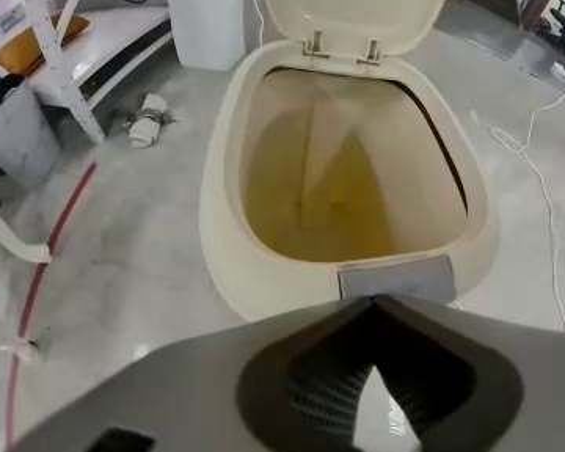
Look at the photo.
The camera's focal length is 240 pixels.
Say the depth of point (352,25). That's 0.19 meters.
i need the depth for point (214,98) 0.73 meters from the camera.
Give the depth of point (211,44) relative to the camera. It's 0.72 meters away.
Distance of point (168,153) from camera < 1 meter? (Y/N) Y.
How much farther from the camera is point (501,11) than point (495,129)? 0.41 meters.
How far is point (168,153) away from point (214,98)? Around 0.24 meters.
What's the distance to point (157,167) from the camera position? Approximately 0.62 meters.
